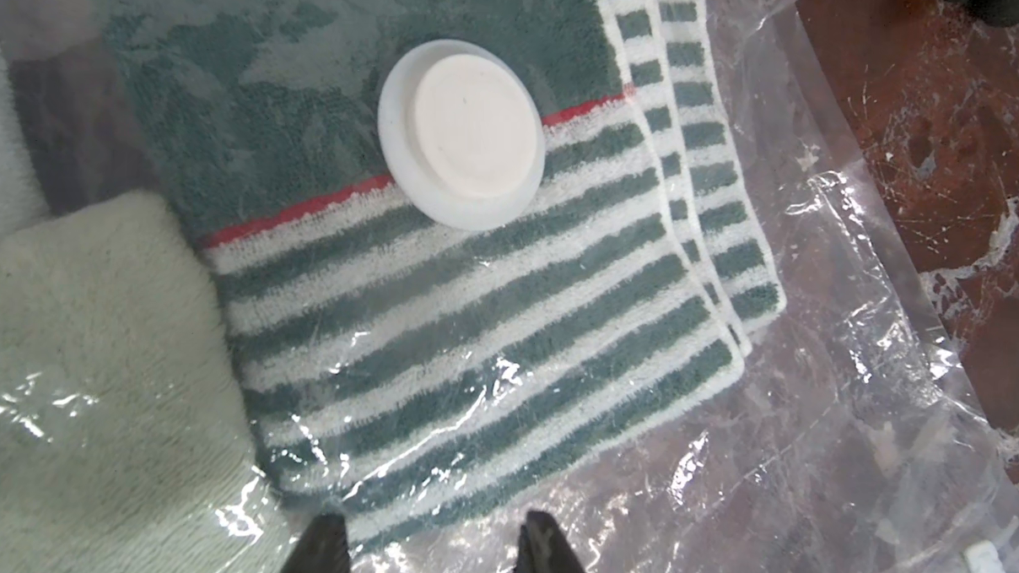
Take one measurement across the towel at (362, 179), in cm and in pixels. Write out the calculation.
Physical span ≈ 13.6 cm
Endpoints: (192, 239), (625, 87)
Span in pixels = √((625 - 192)² + (239 - 87)²) = 459 px
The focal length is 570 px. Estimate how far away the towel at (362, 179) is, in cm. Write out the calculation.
Distance from the camera = focal length · physical span / span in pixels = 570 · 13.6 / 459 = 16.9 cm
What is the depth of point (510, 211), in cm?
15.9
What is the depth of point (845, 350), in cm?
25.6
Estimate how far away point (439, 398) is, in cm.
15.9
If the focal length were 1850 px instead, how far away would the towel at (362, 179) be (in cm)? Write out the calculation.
Distance from the camera = focal length · physical span / span in pixels = 1850 · 13.6 / 459 = 54.8 cm
